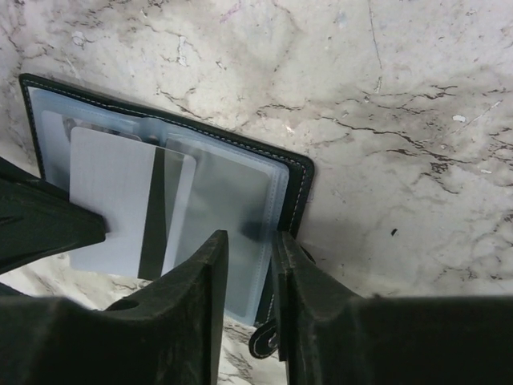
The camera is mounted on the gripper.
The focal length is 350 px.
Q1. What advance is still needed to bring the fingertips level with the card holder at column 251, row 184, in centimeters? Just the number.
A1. 2.1

